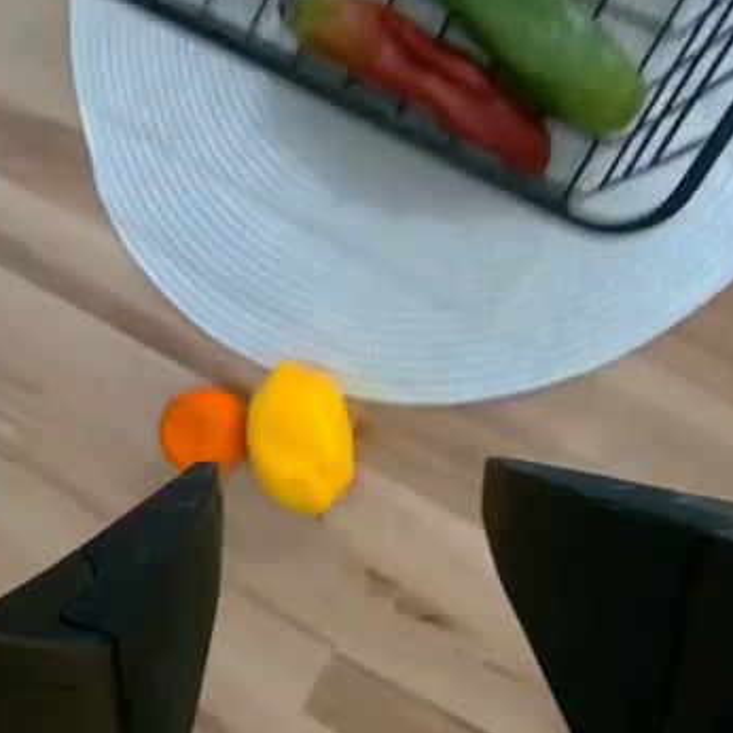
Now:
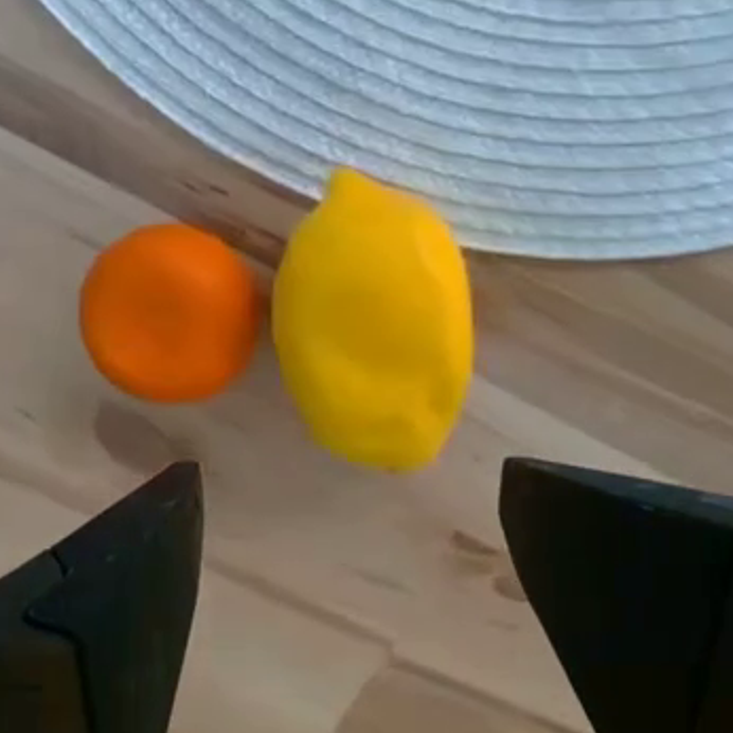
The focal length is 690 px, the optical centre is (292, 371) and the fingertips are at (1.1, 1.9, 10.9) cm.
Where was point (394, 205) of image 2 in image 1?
[308, 372]
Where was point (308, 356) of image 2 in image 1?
[259, 447]
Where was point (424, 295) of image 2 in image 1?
[311, 416]
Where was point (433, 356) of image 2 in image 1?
[317, 446]
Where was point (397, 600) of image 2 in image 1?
[335, 613]
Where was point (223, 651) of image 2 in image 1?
[228, 644]
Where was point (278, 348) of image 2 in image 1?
[249, 446]
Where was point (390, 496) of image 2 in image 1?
[329, 543]
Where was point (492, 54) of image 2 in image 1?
[364, 302]
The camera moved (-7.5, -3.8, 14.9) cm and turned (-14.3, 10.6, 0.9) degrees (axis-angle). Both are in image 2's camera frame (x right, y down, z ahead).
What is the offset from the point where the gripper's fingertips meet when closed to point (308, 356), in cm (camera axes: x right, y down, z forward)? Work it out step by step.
In image 1: (259, 447)
Lens distortion: small
With the camera's turn undone = (259, 447) rotated by (14.3, -10.6, -0.9) degrees = (127, 275)
Parallax in x = 127 - 308 = -181 px
Pixels from centre = 127 - 292 = -165 px
Depth = (focal length * move right - pixels from centre * move ahead) / parallax = (690 * (-7.5) - (-165) * 14.9) / (-181) = (-5175 - (-2458.5)) / (-181) = -2716.5 / (-181) = 15.0 cm
Right of the camera = (x - centre x) * depth / focal length = (308 - 292) * 15.0 / 690 = 0.3 cm
Down from the camera = (y - centre y) * depth / focal length = (356 - 371) * 15.0 / 690 = -0.3 cm
From the fingertips = (right, down, depth) - fingertips = (0.3, -0.3, 15.0) - (1.1, 1.9, 10.9) = (-0.8, -2.2, 4.1) cm
Between the fingers? no
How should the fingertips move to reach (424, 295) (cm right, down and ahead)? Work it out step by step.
In image 1: (311, 416)
Lens distortion: small
With the camera's turn undone = (311, 416) rotated by (14.3, -10.6, -0.9) degrees = (180, 242)
Parallax in x = 180 - 424 = -244 px
Pixels from centre = 180 - 292 = -112 px
Depth = (focal length * move right - pixels from centre * move ahead) / parallax = (690 * (-7.5) - (-112) * 14.9) / (-244) = (-5175 - (-1668.8)) / (-244) = -3506.2 / (-244) = 14.4 cm
Right of the camera = (x - centre x) * depth / focal length = (424 - 292) * 14.4 / 690 = 2.8 cm
Down from the camera = (y - centre y) * depth / focal length = (295 - 371) * 14.4 / 690 = -1.6 cm
From the fingertips = (right, down, depth) - fingertips = (2.8, -1.6, 14.4) - (1.1, 1.9, 10.9) = (1.7, -3.5, 3.5) cm
Between the fingers? no
